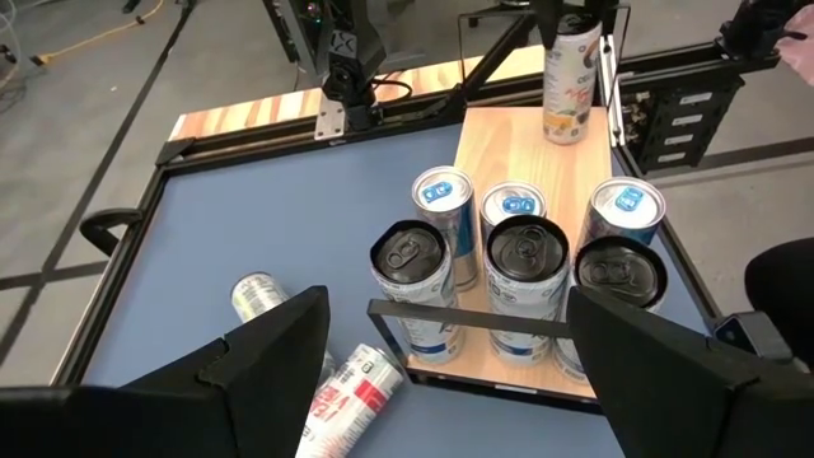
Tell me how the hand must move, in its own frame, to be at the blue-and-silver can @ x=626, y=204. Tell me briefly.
It's 0.152 m right, 0.031 m down and 0.203 m forward.
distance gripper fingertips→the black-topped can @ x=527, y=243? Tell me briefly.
0.185 m from the fingertips.
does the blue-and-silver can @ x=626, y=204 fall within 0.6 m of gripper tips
yes
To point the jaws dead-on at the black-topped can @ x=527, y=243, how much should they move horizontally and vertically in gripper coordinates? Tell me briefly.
Shift 0.068 m right and 0.048 m down.
